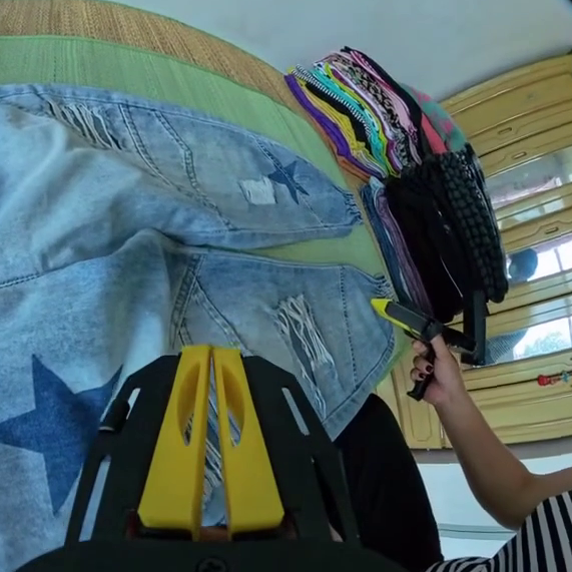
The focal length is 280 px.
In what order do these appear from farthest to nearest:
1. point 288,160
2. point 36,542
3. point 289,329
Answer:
1. point 288,160
2. point 289,329
3. point 36,542

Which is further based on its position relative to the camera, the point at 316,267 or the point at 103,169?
the point at 316,267

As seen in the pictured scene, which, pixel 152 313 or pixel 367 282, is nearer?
pixel 152 313

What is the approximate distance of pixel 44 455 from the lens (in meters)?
0.111

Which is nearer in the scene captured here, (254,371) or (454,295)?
(254,371)

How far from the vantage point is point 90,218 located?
179mm

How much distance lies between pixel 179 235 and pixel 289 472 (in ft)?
0.820

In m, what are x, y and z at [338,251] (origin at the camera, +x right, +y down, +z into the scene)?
(0.104, -0.069, 0.573)

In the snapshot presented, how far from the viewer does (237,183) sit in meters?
0.411

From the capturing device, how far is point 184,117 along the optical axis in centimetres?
38.1

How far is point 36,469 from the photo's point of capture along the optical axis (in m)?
0.103

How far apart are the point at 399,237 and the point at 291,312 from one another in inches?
22.47

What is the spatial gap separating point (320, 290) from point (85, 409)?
1.209 ft

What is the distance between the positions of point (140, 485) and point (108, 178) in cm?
24.1

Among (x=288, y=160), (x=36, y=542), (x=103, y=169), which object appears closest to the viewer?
(x=36, y=542)

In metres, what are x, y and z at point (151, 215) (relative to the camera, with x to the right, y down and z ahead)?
(-0.114, -0.067, 0.232)

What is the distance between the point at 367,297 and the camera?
58.0 cm

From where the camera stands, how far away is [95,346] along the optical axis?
0.153 m

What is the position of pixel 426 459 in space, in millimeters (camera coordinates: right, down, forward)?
(983, 1021, 1516)

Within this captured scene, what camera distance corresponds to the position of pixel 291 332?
1.171 ft

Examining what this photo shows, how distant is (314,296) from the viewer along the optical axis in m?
0.432

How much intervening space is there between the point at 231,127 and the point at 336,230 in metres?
0.279

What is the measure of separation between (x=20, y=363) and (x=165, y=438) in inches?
5.33
